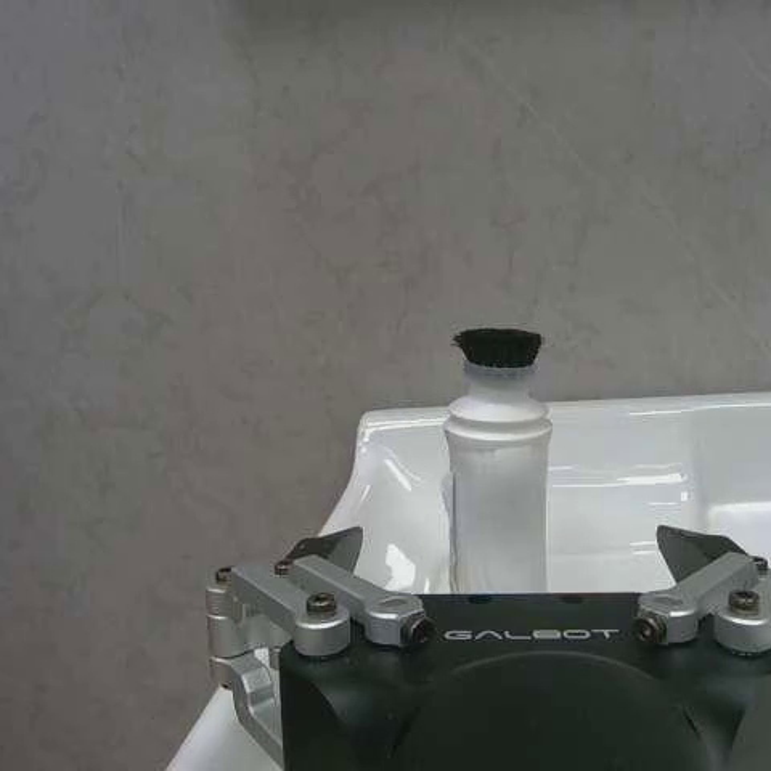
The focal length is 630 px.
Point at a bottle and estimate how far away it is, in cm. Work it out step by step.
Location: (501, 473)
Endpoints: (450, 460), (546, 460)
Span in the image = 546 - 450 = 96 px
Real span ≈ 3.5 cm
Distance from the camera = focal length × real span / span in the image = 630 × 3.5 / 96 = 23.0 cm
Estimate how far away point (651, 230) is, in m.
0.40
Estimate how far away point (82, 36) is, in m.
0.39
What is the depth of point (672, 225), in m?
0.40
